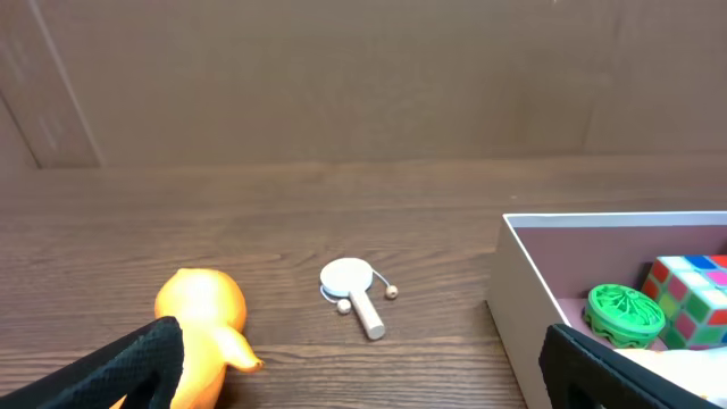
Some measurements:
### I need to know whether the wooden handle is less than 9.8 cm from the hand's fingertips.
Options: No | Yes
No

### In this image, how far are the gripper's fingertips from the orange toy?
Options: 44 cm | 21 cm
21 cm

